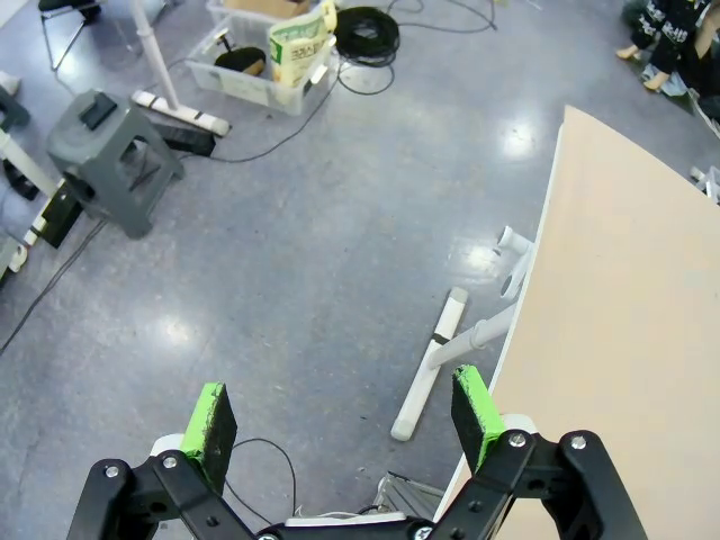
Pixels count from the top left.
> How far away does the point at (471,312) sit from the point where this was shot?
1.340 metres
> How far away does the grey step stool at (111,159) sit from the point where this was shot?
1.092 metres
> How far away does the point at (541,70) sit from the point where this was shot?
1.761 metres
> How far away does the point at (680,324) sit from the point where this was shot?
0.408 metres
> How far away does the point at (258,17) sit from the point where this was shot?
1.467 metres
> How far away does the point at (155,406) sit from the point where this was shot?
1.193 metres
